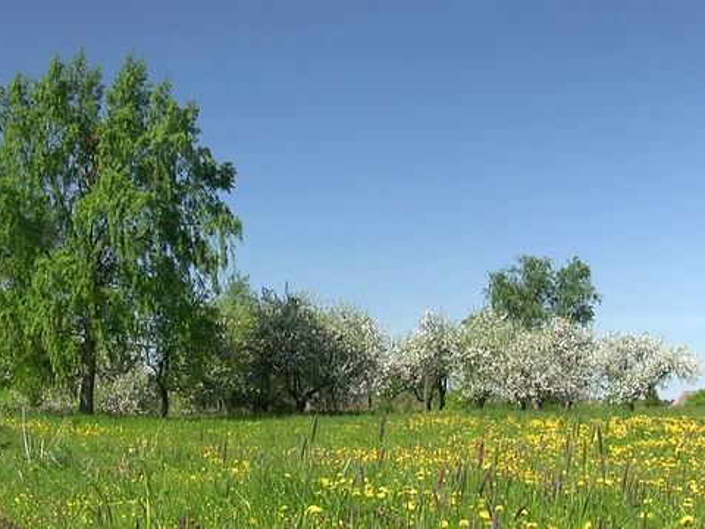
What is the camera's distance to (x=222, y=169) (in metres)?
34.6

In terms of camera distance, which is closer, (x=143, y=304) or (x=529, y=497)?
(x=529, y=497)

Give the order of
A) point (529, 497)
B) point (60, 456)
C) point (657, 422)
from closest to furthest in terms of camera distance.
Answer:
point (529, 497)
point (60, 456)
point (657, 422)

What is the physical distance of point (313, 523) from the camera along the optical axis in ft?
16.1

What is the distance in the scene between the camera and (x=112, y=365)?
3394cm

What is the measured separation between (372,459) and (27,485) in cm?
409

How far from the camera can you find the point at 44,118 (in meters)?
31.1

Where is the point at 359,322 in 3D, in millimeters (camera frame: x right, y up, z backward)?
(378, -3405, -46086)

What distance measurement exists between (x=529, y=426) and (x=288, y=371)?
21.7 meters

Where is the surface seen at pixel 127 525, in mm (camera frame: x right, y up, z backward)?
(-1495, -1730, -5150)

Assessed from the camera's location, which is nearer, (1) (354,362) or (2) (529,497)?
(2) (529,497)

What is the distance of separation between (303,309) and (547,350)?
803 inches

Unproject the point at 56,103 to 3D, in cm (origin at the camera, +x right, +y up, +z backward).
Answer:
(-1200, 652, -3137)

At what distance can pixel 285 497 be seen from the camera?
5.93 m

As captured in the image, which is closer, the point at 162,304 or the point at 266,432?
the point at 266,432

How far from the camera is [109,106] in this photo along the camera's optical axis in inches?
1276

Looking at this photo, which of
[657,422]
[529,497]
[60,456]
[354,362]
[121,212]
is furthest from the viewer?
[354,362]

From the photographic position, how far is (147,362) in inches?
1376

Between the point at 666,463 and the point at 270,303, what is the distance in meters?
30.3

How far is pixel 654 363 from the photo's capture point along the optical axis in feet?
169

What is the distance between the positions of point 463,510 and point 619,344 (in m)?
51.8

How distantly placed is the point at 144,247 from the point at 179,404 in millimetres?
18299

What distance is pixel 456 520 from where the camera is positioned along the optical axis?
196 inches
